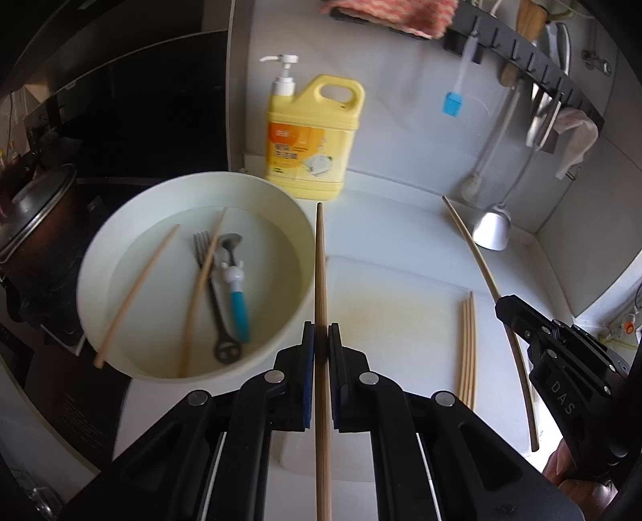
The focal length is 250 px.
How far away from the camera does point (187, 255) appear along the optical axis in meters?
0.283

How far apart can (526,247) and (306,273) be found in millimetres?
607

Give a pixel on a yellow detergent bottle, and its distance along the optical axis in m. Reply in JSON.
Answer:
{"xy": [311, 148], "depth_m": 0.341}

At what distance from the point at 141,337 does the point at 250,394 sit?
0.752 ft

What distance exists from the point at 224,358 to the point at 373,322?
0.560 ft

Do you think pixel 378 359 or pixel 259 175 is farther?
pixel 259 175

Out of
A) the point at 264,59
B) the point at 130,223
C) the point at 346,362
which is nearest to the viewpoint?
the point at 346,362

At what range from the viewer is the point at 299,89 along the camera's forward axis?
1.099 ft

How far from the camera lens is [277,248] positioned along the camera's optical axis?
31.4 cm

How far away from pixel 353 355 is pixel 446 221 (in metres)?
0.469

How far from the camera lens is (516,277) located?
39.9 cm

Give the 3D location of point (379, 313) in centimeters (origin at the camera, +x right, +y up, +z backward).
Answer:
(7.1, -5.4, -28.9)

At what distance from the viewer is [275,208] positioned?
12.71 inches

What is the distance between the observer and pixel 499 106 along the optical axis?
0.284 metres

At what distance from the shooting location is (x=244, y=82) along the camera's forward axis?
1.059ft

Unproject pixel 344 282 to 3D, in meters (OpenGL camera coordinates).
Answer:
(0.030, -0.018, -0.311)

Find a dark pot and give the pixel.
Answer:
(36, 213)

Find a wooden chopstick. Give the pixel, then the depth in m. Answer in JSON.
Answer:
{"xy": [320, 273], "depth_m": 0.153}

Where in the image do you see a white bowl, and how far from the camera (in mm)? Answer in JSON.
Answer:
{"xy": [297, 225], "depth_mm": 298}

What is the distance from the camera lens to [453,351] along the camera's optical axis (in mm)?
267

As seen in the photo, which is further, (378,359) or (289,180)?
(289,180)
